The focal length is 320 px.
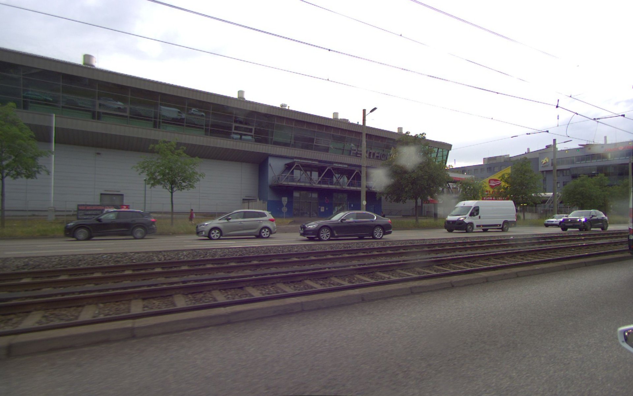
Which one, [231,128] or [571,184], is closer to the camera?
[231,128]

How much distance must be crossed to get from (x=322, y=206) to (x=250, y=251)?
4184cm

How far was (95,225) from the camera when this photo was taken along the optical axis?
17.9 meters

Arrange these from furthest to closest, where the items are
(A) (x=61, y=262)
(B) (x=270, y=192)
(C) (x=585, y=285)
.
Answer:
(B) (x=270, y=192), (A) (x=61, y=262), (C) (x=585, y=285)

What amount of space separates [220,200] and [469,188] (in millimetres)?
33416

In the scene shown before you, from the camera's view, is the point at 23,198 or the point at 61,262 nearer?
the point at 61,262

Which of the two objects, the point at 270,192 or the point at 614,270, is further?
the point at 270,192

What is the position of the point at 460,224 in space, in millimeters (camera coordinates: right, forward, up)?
(10819, 24764, -1774)

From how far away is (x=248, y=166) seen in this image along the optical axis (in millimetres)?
49189

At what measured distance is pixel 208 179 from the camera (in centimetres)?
4578

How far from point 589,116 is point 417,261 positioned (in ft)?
59.5

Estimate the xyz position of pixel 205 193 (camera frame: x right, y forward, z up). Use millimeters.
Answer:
(-15902, 45575, 944)

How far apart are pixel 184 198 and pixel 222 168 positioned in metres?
6.62

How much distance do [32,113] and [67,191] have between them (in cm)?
881

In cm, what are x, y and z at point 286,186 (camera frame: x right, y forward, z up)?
(-487, 4880, 195)

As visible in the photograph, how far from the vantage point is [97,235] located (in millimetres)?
17791

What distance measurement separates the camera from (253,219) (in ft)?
60.1

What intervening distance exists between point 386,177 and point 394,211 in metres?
26.7

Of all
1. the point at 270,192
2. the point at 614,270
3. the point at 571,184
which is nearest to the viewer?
the point at 614,270

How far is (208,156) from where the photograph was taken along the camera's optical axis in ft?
151

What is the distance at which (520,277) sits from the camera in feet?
22.0

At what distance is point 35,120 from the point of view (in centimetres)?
3253

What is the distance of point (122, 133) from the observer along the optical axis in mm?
36675
